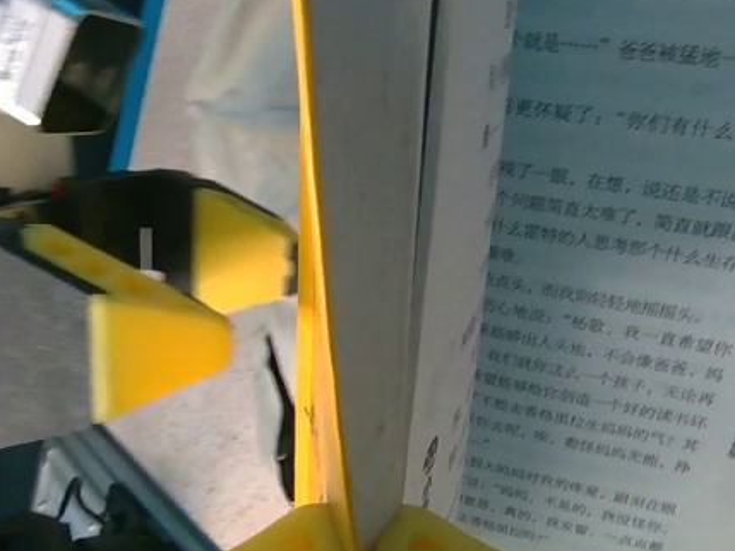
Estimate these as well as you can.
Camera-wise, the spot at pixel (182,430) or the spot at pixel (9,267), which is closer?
the spot at pixel (9,267)
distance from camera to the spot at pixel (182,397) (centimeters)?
59.5 cm
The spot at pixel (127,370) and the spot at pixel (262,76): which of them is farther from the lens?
the spot at pixel (262,76)
